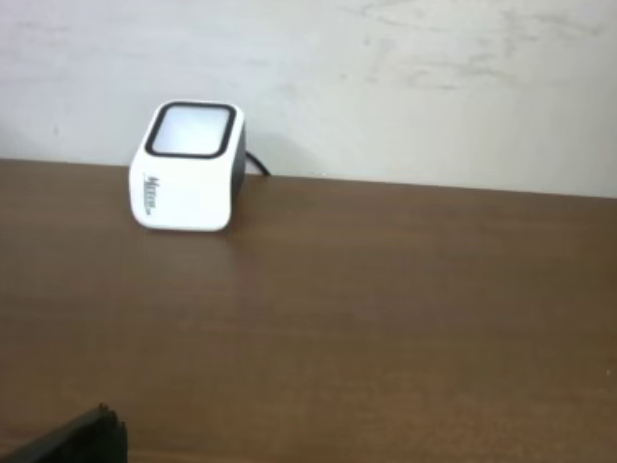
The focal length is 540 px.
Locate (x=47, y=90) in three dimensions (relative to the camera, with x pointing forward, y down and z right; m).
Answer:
(0.629, -0.154, -0.282)

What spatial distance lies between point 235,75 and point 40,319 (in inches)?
12.65

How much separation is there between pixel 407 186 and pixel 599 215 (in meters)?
0.218

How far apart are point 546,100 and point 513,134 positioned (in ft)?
0.168

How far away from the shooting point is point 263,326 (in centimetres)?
39.0

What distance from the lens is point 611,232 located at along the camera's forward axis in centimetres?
52.4

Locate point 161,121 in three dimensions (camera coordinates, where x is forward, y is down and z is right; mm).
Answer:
(540, -105, -139)

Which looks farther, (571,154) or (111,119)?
(111,119)

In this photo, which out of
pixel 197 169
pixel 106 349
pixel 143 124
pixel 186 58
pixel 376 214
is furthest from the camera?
pixel 143 124

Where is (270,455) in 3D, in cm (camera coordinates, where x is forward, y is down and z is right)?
(29.2, 12.1, -2.0)

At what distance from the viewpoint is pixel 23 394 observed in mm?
337

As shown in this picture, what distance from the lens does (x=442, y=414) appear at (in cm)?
31.3

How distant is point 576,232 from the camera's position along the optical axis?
1.716 feet

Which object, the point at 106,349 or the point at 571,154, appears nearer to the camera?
the point at 106,349

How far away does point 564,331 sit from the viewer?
38.1 cm

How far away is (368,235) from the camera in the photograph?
51.1 cm

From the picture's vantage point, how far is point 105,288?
0.435 metres

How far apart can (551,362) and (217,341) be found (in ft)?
0.757

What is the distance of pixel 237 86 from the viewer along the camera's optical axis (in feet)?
1.973

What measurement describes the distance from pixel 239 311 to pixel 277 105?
0.925 feet

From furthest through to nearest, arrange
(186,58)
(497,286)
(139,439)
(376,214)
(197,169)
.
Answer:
(186,58)
(376,214)
(197,169)
(497,286)
(139,439)

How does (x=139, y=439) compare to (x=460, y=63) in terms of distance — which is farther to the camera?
(x=460, y=63)

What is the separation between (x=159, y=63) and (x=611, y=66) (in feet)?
1.592
